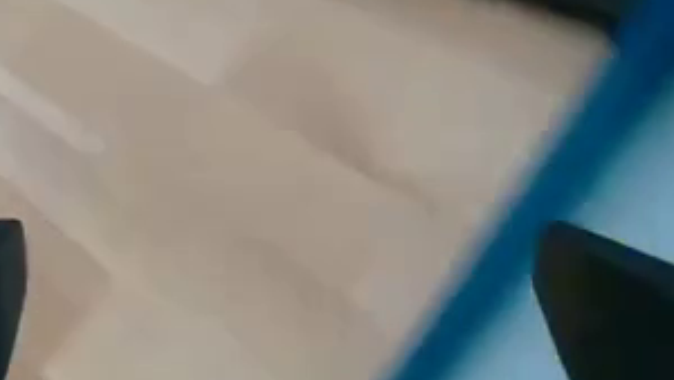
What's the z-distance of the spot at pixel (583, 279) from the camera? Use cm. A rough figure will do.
~11cm
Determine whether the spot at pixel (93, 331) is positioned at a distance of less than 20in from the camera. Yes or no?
yes
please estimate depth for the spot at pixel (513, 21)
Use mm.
~304mm
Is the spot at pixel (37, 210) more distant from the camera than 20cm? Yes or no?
yes
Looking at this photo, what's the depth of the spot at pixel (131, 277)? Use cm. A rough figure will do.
~29cm
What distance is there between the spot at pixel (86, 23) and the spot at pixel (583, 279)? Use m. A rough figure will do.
~0.31m
